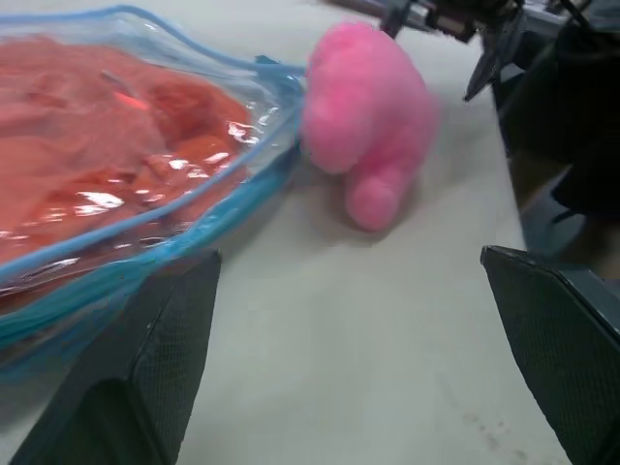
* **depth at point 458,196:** 10.7 inches.
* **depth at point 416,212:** 9.3 inches.
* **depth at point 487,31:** 9.7 inches.
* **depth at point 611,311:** 2.5 inches.
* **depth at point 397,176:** 8.0 inches.
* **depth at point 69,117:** 6.7 inches.
